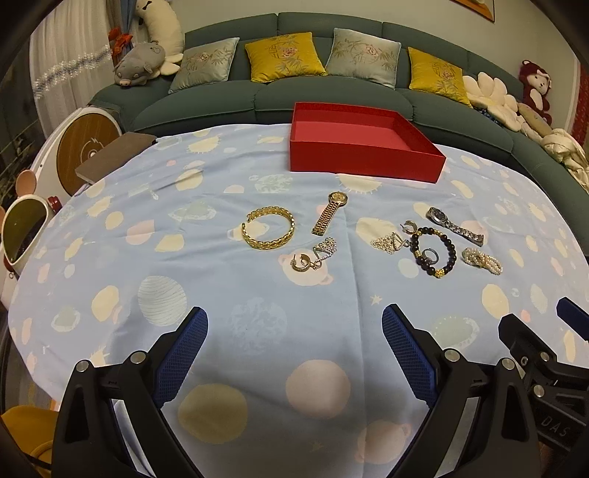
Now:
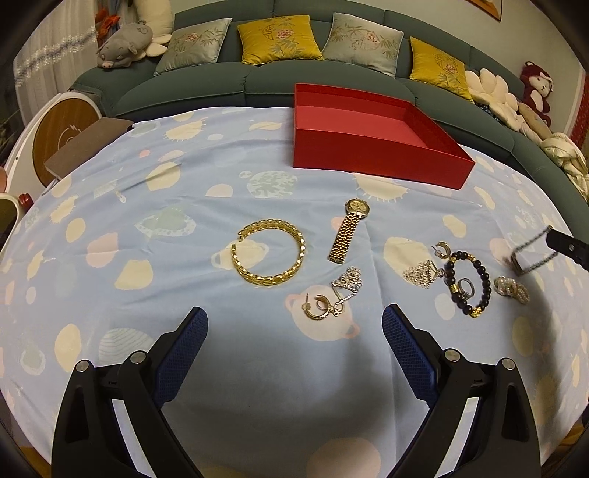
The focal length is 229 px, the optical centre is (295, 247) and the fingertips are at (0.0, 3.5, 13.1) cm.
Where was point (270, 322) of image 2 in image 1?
[266, 272]
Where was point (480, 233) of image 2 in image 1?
[451, 216]
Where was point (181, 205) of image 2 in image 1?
[204, 199]
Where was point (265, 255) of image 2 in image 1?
[266, 231]
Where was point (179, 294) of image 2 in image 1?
[203, 255]
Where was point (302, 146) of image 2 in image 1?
[296, 155]
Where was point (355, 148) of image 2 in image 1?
[340, 154]
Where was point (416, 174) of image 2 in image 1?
[395, 172]
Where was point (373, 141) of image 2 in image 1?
[357, 148]
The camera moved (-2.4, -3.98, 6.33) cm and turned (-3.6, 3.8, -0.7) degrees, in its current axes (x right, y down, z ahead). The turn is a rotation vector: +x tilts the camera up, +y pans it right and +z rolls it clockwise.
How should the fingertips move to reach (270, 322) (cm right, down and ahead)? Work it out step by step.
In image 1: (266, 272)
Lens distortion: small
Without the rotation = (266, 272) rotated by (3.6, -3.8, 0.7) degrees = (250, 257)
Shift in y = 257 - 322 = -65 px
Pixels from centre = 257 - 247 = 10 px
Depth = (focal length × move down - pixels from centre × move ahead) / shift = (229 × (-3.98) - 10 × 6.33) / (-65) = (-911.42 - 63.3) / (-65) = -974.72 / (-65) = 15.0 cm
Right of the camera ≈ -1.8 cm
Down from the camera ≈ 5.2 cm
From the fingertips = (right, down, depth) - fingertips = (-1.8, 5.2, 15.0) - (0.0, 3.5, 13.1) = (-1.8, 1.7, 1.9) cm
Between the fingers? no
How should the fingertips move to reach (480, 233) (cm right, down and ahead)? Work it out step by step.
In image 1: (451, 216)
Lens distortion: too large to triangulate
Estimated depth ≈ 20.7 cm
Right of the camera ≈ 22.0 cm
Down from the camera ≈ -1.6 cm
From the fingertips = (right, down, depth) - fingertips = (22.0, -1.6, 20.7) - (0.0, 3.5, 13.1) = (22.0, -5.1, 7.6) cm
Between the fingers? no
